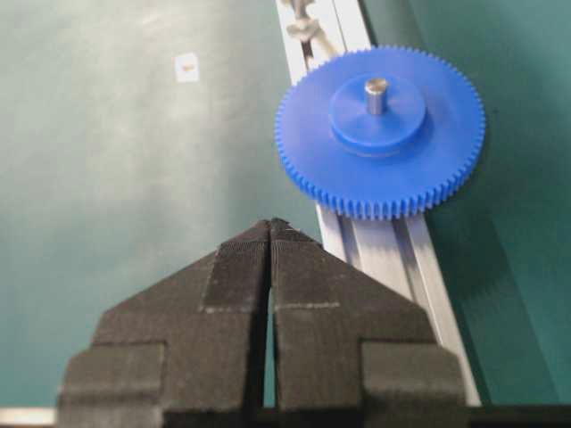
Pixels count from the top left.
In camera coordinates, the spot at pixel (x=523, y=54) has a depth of 41.1 cm.
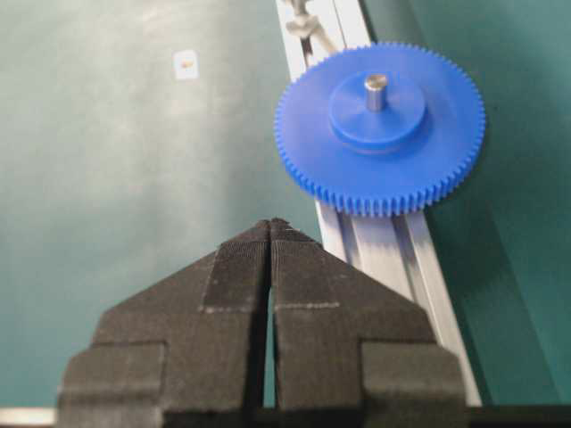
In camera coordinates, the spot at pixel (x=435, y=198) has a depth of 31.2 cm.
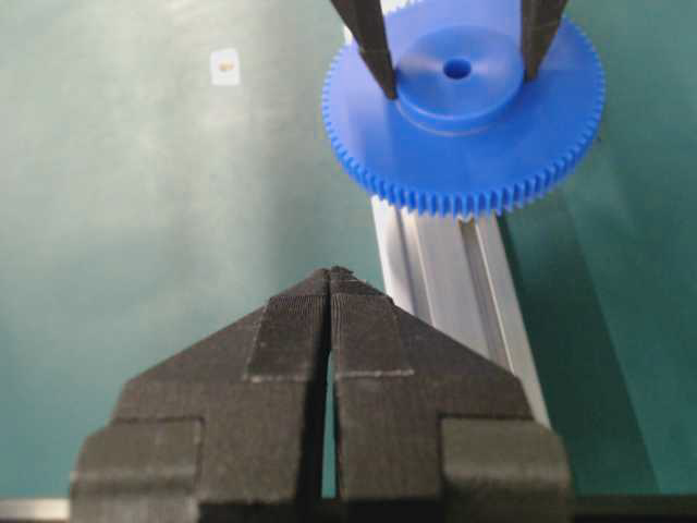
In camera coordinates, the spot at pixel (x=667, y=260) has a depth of 35.3 cm.
